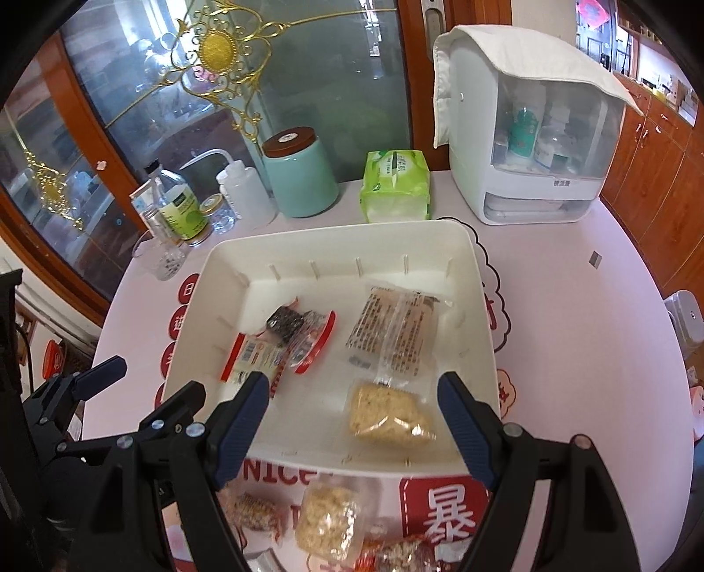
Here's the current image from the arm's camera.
Query: Give the 3D distance separating the teal jar at (304, 176) and the pale crumbly packet at (328, 519).
Options: 442 mm | 248 mm | 140 mm | 79 mm
Result: 442 mm
Query: Camera distance of the pale crumbly packet at (328, 519)?
Options: 91 mm | 131 mm | 189 mm | 63 mm
Result: 189 mm
Query: So how far away from us is the white box at (528, 145) in this picture?
Options: 259 mm | 462 mm
Result: 259 mm
Query: Depth of the teal jar at (304, 176) from the viewer?
Options: 378 mm | 535 mm | 268 mm
Result: 378 mm
Query: From where this photo was taken, how far away is the point at (462, 280)?
Options: 417 mm | 280 mm | 619 mm | 189 mm
Result: 280 mm
Query: Roughly how far is the point at (382, 93) from the white box at (528, 145) in the actual scene?
Options: 577 mm | 266 mm
Result: 266 mm
Query: What distance is the point at (508, 441) from the camera at?
Options: 138 mm | 66 mm
Result: 66 mm
Query: Depth estimate for the point at (382, 93), please.
Options: 78 mm | 367 mm | 170 mm
Result: 367 mm
